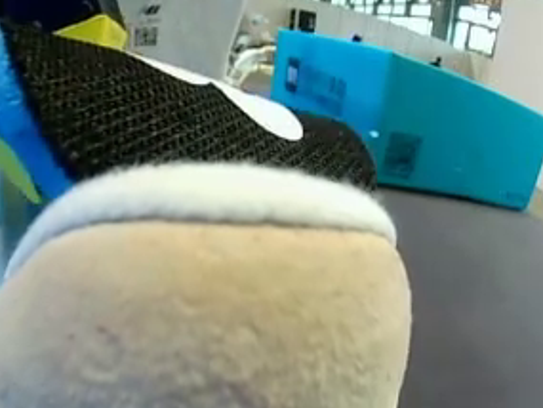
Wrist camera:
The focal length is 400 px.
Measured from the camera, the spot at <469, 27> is 235 inches away.
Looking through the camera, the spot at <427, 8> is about 244 inches away.
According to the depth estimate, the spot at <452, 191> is 18 inches from the camera.
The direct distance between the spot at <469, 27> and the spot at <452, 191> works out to 284 inches.
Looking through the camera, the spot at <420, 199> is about 16 inches away.
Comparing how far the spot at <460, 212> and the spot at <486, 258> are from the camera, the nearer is the spot at <486, 258>.
